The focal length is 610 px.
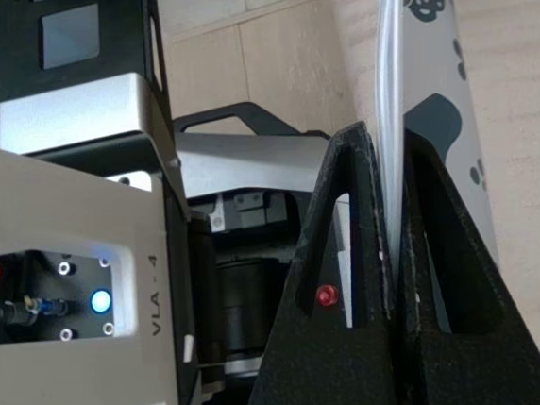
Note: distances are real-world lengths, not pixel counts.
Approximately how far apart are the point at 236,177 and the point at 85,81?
1.205 ft

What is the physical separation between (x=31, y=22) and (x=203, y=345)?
331mm

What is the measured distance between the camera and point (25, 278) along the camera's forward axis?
1.728ft

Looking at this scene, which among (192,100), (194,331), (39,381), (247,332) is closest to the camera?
(39,381)

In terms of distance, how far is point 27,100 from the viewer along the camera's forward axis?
0.545m

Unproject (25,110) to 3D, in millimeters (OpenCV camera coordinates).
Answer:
(-209, -80, 543)

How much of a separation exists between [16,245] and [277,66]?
883mm

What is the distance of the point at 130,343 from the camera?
1.415 feet

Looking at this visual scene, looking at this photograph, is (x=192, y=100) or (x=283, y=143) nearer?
(x=283, y=143)

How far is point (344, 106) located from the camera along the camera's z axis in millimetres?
1110

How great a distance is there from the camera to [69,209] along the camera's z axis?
389mm

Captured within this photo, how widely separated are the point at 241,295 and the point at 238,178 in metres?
0.164

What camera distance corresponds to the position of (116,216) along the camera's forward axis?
1.443 ft

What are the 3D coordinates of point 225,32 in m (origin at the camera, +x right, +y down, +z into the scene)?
(-0.087, -0.349, 1.239)

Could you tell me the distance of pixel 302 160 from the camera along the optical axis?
0.844 meters

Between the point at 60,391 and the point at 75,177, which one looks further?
the point at 75,177

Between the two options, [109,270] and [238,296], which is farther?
[238,296]

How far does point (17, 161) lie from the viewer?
0.346m

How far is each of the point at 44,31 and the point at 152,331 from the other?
0.991 ft

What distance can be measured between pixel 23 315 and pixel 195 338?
0.136m

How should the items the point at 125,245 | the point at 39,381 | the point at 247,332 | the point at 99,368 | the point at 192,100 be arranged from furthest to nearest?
1. the point at 192,100
2. the point at 247,332
3. the point at 125,245
4. the point at 99,368
5. the point at 39,381

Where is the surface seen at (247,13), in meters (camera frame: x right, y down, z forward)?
(-0.040, -0.385, 1.225)

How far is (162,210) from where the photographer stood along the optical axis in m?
0.510
